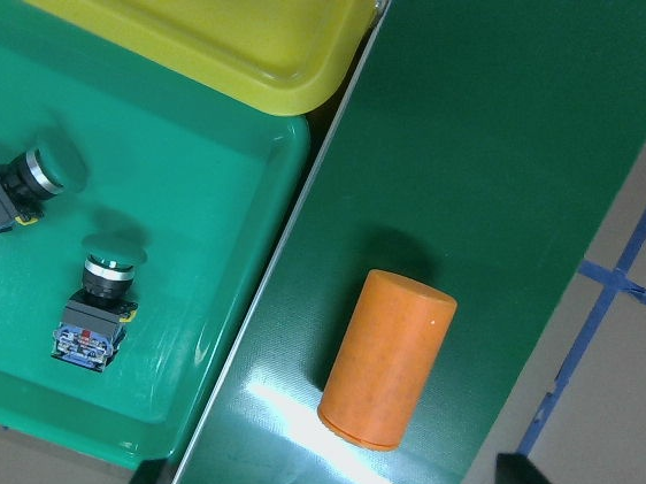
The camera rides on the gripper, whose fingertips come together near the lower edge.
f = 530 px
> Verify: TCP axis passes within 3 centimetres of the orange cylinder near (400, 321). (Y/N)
N.
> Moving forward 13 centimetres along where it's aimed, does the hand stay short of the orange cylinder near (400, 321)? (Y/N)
N.
